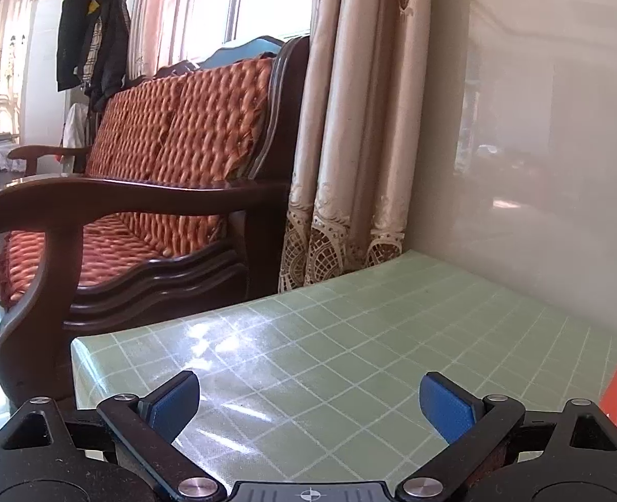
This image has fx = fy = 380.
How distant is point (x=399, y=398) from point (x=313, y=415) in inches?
2.8
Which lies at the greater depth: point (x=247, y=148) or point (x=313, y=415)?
point (x=247, y=148)
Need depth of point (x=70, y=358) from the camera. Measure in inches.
20.5
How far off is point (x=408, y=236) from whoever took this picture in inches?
27.6
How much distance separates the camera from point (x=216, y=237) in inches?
30.1
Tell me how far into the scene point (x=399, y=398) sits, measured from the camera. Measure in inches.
10.6
